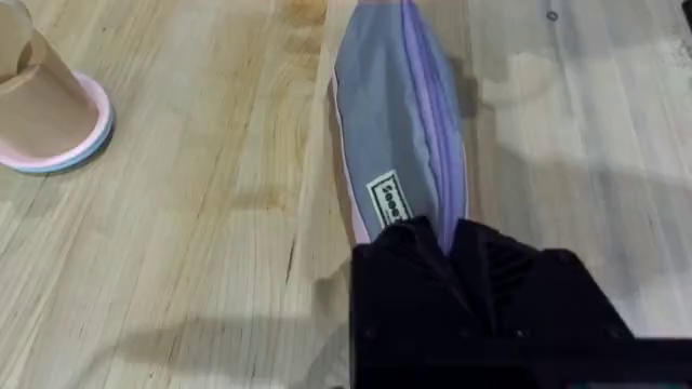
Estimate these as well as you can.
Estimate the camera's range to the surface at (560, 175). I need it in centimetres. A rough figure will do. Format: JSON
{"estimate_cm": 32}
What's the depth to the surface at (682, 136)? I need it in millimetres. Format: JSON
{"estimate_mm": 351}
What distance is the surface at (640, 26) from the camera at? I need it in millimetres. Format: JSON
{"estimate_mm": 408}
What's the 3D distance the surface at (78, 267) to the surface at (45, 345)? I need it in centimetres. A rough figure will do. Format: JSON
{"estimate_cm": 5}
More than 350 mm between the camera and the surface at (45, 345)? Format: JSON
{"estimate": false}
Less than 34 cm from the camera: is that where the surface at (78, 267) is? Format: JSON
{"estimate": true}
